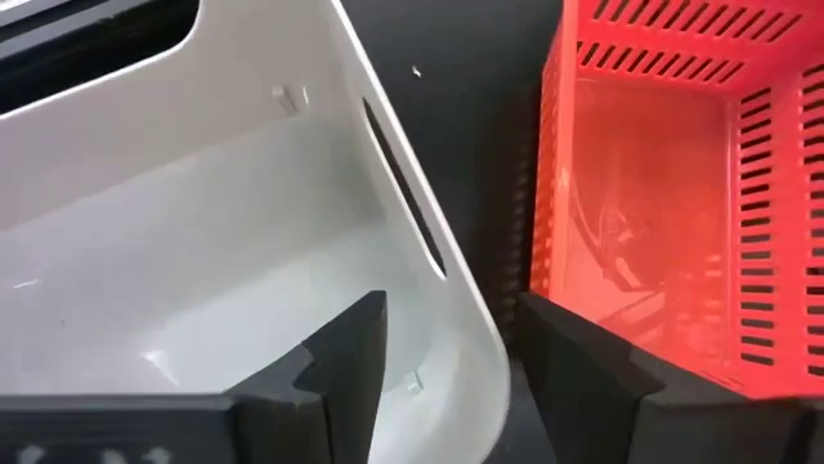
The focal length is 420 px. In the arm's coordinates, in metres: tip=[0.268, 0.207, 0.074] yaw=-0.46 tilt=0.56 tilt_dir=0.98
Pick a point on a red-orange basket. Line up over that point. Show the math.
Red-orange basket: pixel (679, 236)
Where the gripper would land: (426, 313)
Gap right in the picture: about 0.114 m
Gap up in the picture: about 0.033 m
Picture right, in the arm's axes = (cos(yaw), sin(yaw)) = (cos(-0.46), sin(-0.46)) = (0.896, -0.444)
Picture up, in the arm's axes = (-sin(yaw), cos(yaw)) = (0.444, 0.896)
Move = gap right * picture right + gap up * picture up = 0.114 * (0.896, -0.444) + 0.033 * (0.444, 0.896) = (0.117, -0.021) m
Goal = tip + move = (0.268, 0.207) + (0.117, -0.021) = (0.385, 0.186) m
Distance to move = sqrt(0.117^2 + (-0.021)^2) = 0.119 m
Already lined up (within 0.02 m)? 0.119 >= 0.02, so no
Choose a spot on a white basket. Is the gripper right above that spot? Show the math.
White basket: pixel (204, 230)
Where the gripper would land: (426, 313)
Gap right in the picture: about -0.096 m
Gap up in the picture: about 0.035 m
Picture right, in the arm's axes = (cos(yaw), sin(yaw)) = (cos(-0.46), sin(-0.46)) = (0.896, -0.444)
Picture up, in the arm's axes = (-sin(yaw), cos(yaw)) = (0.444, 0.896)
Move = gap right * picture right + gap up * picture up = -0.096 * (0.896, -0.444) + 0.035 * (0.444, 0.896) = (-0.070, 0.074) m
Goal = tip + move = (0.268, 0.207) + (-0.070, 0.074) = (0.198, 0.281) m
Distance to move = sqrt((-0.070)^2 + 0.074^2) = 0.102 m
Lined up (within 0.02 m)? 0.102 >= 0.02, so no
